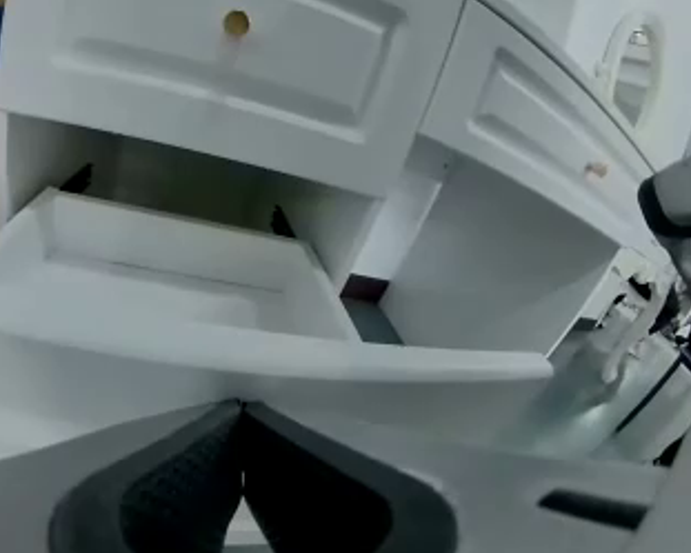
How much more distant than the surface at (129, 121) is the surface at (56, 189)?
about 6.3 centimetres
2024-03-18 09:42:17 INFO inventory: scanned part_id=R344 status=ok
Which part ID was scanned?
The scanned part ID was R344.
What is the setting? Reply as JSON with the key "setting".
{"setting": "indoors, at a white piece of furniture with drawers"}
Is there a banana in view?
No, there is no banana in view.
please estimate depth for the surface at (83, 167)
about 38.0 centimetres
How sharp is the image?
Rather soft and blurry
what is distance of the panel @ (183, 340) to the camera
about 10.1 centimetres
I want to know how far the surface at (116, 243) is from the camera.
about 33.3 centimetres
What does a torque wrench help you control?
How tightly a fastener is turned
